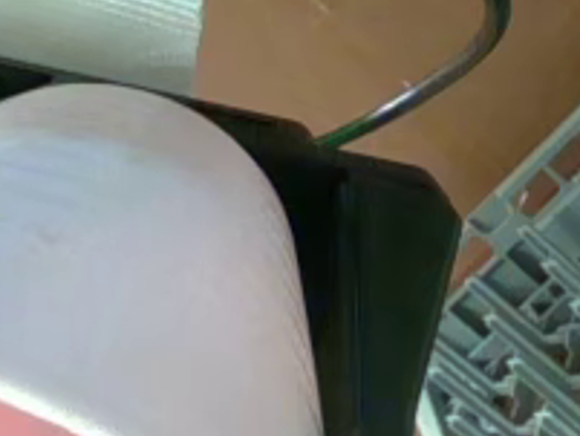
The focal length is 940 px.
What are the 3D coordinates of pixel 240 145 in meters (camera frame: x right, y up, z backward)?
(-0.008, 0.012, -0.155)

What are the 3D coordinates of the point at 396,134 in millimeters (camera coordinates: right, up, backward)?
(92, 73, -802)

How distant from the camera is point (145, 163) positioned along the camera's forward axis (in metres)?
0.12

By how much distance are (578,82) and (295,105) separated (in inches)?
9.49

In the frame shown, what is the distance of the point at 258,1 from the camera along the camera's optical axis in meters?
0.76

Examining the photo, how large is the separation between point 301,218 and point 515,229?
580 mm

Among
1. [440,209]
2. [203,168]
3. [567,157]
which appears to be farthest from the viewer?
[567,157]

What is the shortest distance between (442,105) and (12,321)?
2.432 ft

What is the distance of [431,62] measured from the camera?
0.78 metres

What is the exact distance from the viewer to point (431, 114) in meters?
0.79

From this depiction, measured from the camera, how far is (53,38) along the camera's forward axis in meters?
0.17

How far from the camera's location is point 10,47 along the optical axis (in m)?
0.17

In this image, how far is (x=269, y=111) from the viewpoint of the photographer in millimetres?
791

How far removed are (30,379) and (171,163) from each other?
0.06 meters

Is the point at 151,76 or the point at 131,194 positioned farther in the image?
the point at 151,76

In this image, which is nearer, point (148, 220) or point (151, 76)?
point (148, 220)

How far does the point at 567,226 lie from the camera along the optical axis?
0.70 meters

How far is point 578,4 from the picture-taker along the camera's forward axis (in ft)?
2.47

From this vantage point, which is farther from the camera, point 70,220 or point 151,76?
point 151,76

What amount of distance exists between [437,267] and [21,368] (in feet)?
0.28

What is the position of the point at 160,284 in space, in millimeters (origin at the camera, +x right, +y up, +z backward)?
(-12, -6, -90)

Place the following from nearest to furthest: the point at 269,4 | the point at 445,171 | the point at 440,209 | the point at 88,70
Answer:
the point at 440,209, the point at 88,70, the point at 269,4, the point at 445,171

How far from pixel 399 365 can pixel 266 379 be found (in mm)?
42
